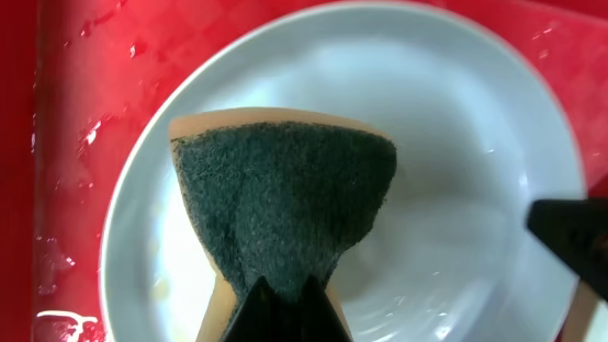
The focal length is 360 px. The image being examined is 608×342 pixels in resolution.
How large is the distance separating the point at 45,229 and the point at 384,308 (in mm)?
141

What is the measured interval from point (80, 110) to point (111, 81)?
0.014 metres

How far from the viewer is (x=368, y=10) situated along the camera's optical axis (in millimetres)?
122

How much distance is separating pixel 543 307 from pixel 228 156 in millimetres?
184

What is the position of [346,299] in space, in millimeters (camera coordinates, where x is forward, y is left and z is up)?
(157, -18, -56)

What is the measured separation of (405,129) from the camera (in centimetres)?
14.6

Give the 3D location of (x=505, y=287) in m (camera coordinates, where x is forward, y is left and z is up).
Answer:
(0.180, -0.100, -0.058)

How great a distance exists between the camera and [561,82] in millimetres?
169

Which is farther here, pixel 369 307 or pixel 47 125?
pixel 369 307

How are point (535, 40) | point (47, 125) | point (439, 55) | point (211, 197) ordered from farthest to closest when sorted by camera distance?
point (535, 40) → point (439, 55) → point (47, 125) → point (211, 197)

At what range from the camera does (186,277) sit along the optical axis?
0.136m

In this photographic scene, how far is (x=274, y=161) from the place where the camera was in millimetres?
87

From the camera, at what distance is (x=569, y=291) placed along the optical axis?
0.182 m

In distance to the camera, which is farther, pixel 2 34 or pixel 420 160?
pixel 420 160

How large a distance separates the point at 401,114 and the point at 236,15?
0.073 metres

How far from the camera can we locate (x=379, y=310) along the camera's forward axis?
0.163m

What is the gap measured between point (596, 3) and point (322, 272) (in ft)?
0.577

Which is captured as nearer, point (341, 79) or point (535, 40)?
point (341, 79)

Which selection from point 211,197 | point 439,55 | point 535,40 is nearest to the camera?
point 211,197

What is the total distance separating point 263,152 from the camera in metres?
0.087

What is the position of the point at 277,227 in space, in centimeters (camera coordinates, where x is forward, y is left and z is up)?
(8.6, 0.7, -1.4)

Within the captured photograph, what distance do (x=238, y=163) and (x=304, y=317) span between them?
3.8cm

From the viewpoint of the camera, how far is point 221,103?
0.407 ft
